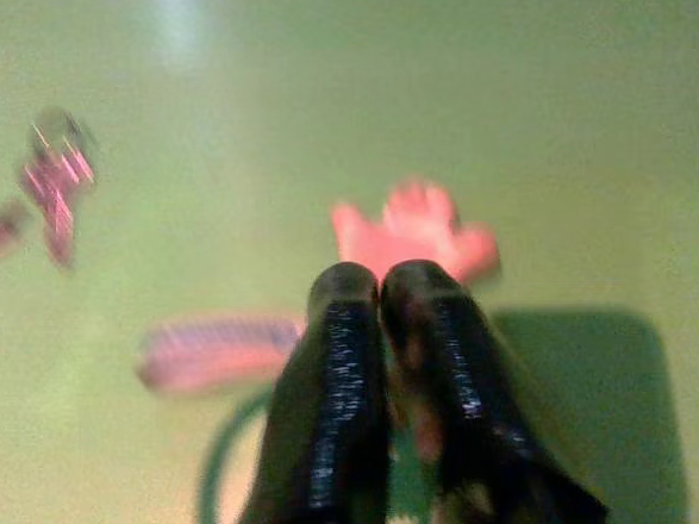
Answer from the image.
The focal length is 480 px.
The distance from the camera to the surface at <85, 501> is 10.5 centimetres.
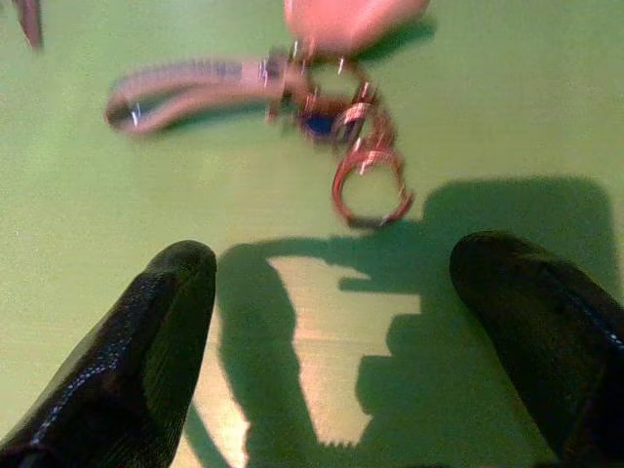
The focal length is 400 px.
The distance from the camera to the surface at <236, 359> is 10.9 centimetres.
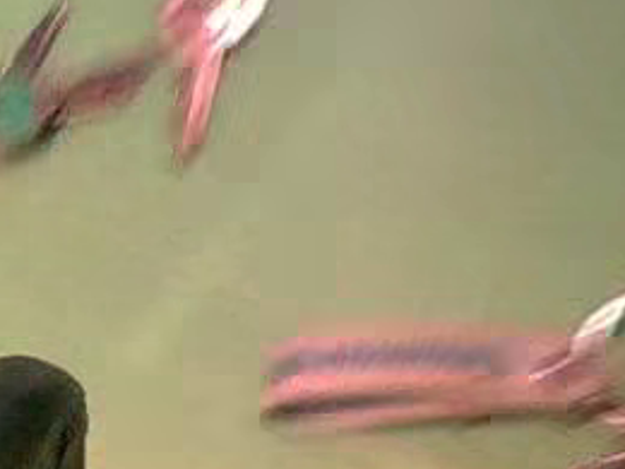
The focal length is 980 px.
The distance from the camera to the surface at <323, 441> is 16.8 centimetres.
